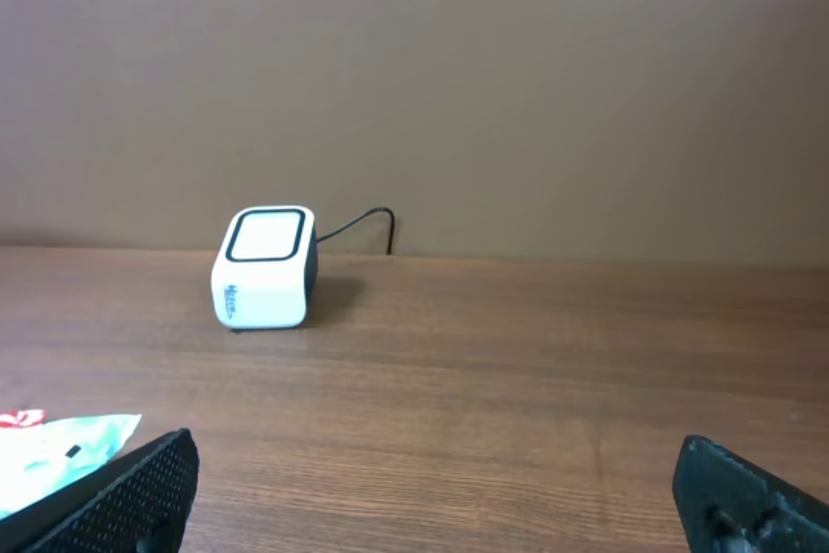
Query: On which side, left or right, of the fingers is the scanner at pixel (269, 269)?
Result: Left, no doubt.
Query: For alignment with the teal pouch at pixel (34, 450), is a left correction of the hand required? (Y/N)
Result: Y.
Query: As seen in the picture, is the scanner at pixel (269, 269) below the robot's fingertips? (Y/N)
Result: N.
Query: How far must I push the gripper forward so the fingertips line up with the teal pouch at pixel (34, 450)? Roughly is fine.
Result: Roughly 15 centimetres.
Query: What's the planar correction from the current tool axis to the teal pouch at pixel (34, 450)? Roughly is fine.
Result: You'd move 24 centimetres to the left and 15 centimetres down.
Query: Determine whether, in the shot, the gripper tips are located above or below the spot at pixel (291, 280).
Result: In the shot, the gripper tips are below the spot at pixel (291, 280).
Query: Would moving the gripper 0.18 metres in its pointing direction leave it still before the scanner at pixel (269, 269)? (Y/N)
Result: Y.
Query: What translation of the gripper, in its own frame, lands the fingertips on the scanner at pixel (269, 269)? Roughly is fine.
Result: In the end effector's frame, the offset from the fingertips to the scanner at pixel (269, 269) is 16 centimetres to the left, 12 centimetres down and 36 centimetres forward.
